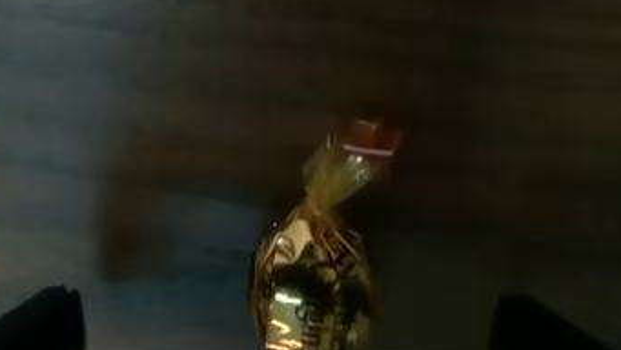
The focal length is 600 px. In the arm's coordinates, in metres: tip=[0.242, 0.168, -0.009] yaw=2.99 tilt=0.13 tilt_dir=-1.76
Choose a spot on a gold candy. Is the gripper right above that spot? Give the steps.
Gold candy: at (312, 283)
Going straight down, the gripper lands at: (295, 292)
Offset right in the image ~ 0.002 m
Offset up in the image ~ 0.006 m
Image right, in the arm's axes = (cos(yaw), sin(yaw)) = (cos(2.99), sin(2.99)) = (-0.989, 0.151)
Image up, in the arm's axes = (-sin(yaw), cos(yaw)) = (-0.151, -0.989)
Move = offset right * image right + offset up * image up = 0.002 * (-0.989, 0.151) + 0.006 * (-0.151, -0.989) = (-0.003, -0.006) m
New position = tip + move = (0.242, 0.168) + (-0.003, -0.006) = (0.239, 0.162) m
Length of the move = sqrt((-0.003)**2 + (-0.006)**2) = 0.007 m
Lined up (within 0.02 m)? 0.007 < 0.02, so yes
